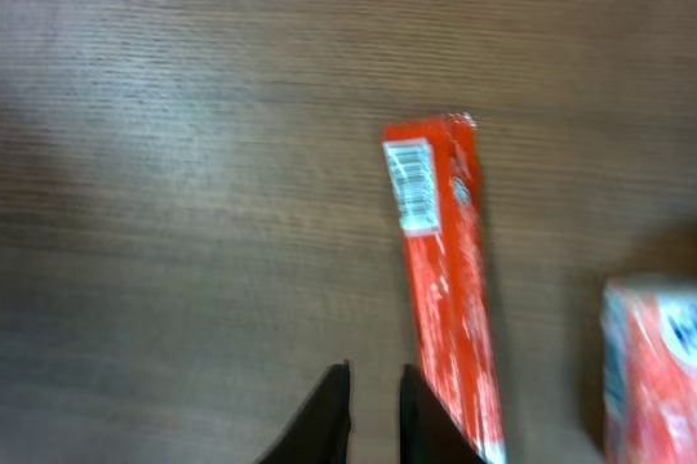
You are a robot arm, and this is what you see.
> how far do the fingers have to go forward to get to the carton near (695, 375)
approx. 2.6 centimetres
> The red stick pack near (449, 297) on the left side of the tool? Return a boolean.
false
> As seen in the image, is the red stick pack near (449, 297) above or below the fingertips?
above
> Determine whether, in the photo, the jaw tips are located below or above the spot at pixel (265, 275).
below
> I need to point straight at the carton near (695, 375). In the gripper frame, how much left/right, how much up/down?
right: 9.8 centimetres, down: 2.2 centimetres
